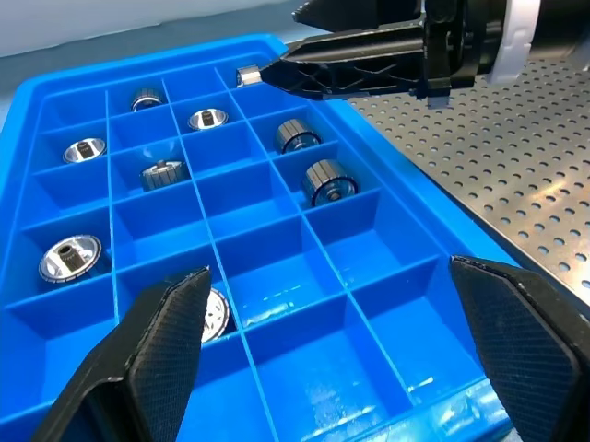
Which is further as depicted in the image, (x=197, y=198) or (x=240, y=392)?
(x=197, y=198)

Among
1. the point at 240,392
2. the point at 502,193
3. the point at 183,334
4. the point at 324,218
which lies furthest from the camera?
the point at 502,193

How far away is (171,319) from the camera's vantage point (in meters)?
0.07

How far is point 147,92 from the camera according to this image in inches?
12.47

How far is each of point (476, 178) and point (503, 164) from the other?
1.28 inches

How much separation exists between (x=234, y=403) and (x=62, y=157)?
23.7cm

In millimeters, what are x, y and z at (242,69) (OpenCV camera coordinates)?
(-49, -146, 343)

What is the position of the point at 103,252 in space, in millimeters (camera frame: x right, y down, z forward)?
(-113, 18, 214)

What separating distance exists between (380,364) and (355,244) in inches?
3.50

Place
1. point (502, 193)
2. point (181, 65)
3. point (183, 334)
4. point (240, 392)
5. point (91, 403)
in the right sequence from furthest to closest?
1. point (181, 65)
2. point (502, 193)
3. point (240, 392)
4. point (183, 334)
5. point (91, 403)

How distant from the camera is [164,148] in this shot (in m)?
0.27

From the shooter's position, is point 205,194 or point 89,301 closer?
point 89,301

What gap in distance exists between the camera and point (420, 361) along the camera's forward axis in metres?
0.18

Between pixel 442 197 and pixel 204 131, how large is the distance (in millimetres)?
178

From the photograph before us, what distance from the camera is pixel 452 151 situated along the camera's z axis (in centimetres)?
30.6

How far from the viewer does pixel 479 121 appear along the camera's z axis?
336 millimetres

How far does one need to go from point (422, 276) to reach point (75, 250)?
7.74 inches

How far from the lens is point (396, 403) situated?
154 mm

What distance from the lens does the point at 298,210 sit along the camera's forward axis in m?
0.21

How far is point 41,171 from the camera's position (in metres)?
0.25

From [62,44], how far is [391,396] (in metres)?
0.59

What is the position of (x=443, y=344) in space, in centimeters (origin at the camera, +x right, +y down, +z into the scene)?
(7.7, 6.3, 18.6)

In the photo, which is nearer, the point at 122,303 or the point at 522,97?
the point at 122,303
